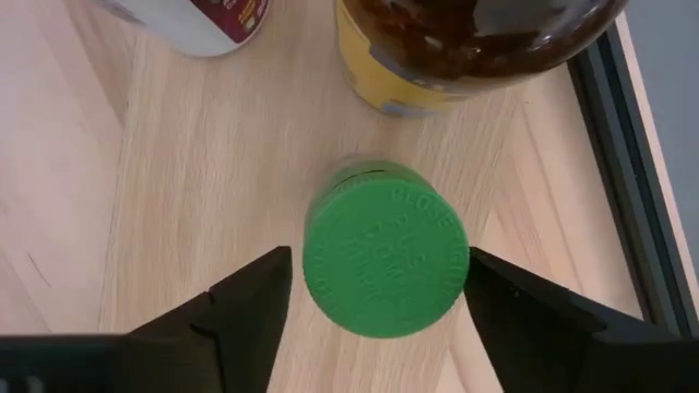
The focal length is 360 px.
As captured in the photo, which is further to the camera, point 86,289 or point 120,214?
point 86,289

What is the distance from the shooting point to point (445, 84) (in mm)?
85

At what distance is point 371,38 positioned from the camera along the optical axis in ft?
0.271

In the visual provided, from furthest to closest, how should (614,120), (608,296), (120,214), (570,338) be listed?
(608,296) → (614,120) → (120,214) → (570,338)

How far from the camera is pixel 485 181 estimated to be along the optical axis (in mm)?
187

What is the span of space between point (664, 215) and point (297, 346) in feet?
0.771

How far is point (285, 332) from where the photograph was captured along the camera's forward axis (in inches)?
7.76

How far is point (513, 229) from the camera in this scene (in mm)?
233

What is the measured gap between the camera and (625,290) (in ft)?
0.785

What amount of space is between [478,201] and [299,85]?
0.111 m

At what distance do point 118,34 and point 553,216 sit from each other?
0.301 meters

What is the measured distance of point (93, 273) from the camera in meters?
0.239

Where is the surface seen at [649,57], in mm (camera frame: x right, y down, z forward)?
(179, -84, 208)

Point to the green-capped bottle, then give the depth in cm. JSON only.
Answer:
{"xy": [384, 262], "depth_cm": 9.3}

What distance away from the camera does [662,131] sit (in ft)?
0.696

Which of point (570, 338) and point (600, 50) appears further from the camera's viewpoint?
point (600, 50)

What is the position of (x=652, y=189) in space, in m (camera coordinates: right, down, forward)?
(0.187, -0.006, 0.214)

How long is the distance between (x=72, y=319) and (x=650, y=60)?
40.8 centimetres
